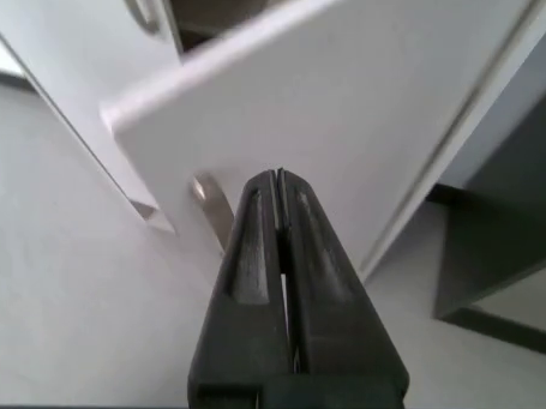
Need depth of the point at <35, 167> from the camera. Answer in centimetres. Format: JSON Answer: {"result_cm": 114.7}
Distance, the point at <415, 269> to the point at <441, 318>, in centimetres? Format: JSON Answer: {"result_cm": 12.9}
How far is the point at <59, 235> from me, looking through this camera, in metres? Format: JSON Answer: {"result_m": 1.060}
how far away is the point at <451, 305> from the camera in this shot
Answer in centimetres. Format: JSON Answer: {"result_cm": 81.7}
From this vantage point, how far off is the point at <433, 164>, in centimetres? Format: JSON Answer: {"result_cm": 43.4}
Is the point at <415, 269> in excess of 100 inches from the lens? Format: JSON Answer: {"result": false}
